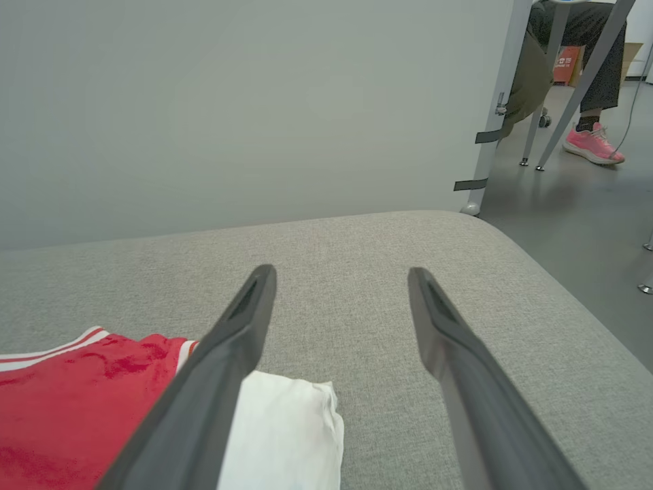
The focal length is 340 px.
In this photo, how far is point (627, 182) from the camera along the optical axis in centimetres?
143.3

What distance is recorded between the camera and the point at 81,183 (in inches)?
22.24

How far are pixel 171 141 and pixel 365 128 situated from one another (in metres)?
0.321

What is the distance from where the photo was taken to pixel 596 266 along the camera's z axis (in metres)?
1.013

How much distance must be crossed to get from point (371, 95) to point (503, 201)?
1.046 m

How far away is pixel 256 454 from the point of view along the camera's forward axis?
7.20 inches

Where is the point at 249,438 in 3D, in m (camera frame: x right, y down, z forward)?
(-0.044, 0.110, 0.189)

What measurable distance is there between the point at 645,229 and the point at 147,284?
5.151 ft

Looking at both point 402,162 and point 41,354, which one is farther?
point 402,162

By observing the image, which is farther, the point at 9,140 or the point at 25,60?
the point at 9,140

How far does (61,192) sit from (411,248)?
1.965 ft

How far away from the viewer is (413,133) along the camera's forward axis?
57.8 cm

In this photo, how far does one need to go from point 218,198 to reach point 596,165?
184.2 centimetres

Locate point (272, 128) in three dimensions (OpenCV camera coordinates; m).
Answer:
(-0.089, -0.190, 0.546)

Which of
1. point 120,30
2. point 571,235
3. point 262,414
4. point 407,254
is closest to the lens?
point 262,414

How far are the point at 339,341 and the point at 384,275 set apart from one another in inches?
3.53

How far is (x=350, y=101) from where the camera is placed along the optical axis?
533mm

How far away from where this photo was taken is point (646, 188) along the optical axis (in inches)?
54.53

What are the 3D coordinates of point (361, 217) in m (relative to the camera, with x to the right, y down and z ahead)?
(0.045, -0.035, 0.429)

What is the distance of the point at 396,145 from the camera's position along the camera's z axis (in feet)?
1.929

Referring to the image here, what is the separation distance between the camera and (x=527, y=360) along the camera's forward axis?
0.242 meters

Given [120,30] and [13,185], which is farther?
[13,185]

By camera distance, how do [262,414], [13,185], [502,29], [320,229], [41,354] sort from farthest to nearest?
[13,185], [502,29], [320,229], [41,354], [262,414]
